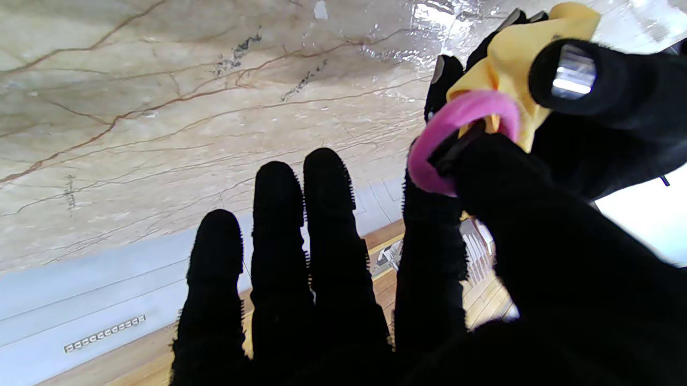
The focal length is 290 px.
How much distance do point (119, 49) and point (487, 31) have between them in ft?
0.810

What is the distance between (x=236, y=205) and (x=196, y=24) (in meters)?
0.312

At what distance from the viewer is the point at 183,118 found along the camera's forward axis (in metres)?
0.183

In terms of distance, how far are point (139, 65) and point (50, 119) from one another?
5.6 centimetres

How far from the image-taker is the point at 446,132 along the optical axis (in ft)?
0.293

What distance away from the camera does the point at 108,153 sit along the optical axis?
0.607ft

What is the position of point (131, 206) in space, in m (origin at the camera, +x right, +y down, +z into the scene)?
(-0.200, 0.013, 0.275)

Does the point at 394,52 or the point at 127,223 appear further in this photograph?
the point at 127,223

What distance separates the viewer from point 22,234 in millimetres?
237

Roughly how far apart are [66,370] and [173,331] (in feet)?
0.351

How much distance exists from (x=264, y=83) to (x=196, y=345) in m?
0.148

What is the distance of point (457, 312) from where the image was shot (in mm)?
105

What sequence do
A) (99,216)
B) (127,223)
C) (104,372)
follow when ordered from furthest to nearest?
(104,372) → (127,223) → (99,216)

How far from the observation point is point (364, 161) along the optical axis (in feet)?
1.520

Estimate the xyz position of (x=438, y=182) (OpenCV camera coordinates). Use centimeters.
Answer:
(2.9, -0.3, 8.9)

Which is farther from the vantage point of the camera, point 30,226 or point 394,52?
point 30,226

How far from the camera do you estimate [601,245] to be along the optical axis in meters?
0.054

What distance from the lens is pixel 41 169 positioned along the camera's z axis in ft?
0.567

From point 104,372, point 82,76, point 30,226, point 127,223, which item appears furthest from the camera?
point 104,372

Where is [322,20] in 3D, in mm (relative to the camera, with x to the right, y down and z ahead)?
(-11, -90, 153)

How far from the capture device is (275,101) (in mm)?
206

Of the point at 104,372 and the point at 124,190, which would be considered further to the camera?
the point at 104,372

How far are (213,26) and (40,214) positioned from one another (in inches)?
8.46
